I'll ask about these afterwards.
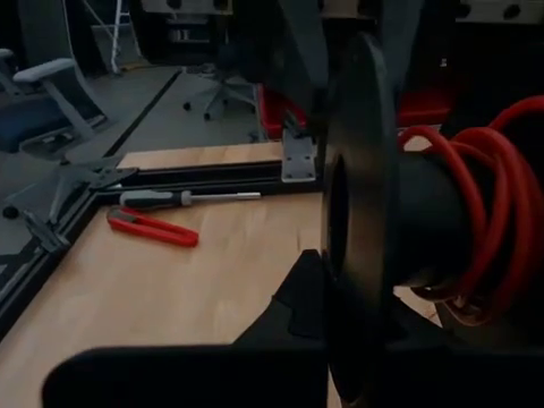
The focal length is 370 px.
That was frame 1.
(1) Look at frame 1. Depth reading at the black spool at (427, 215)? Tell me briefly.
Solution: Roughly 8.5cm from the viewpoint.
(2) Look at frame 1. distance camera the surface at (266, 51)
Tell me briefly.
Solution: Approximately 15.5cm.
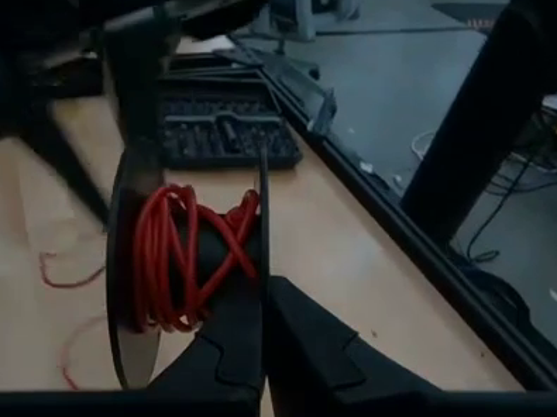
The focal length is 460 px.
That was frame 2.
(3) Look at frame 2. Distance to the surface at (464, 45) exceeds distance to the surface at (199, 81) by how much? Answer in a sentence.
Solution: It's 294.1cm deeper.
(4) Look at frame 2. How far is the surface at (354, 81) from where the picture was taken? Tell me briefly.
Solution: Somewhere near 273.6cm.
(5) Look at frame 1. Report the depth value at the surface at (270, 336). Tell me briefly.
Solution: Estimated at 6.0cm.
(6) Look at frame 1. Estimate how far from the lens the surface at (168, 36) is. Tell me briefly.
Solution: Depth: 17.6cm.
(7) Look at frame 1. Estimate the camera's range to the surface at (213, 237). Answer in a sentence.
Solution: The camera is 48.4cm from the surface at (213, 237).
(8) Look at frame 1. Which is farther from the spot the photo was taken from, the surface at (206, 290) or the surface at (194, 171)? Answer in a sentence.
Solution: I'd go with the surface at (194, 171).
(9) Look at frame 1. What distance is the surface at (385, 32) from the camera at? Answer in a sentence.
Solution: I'd estimate 10.8cm.
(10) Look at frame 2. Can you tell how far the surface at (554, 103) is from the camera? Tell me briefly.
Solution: 239.8cm or so.
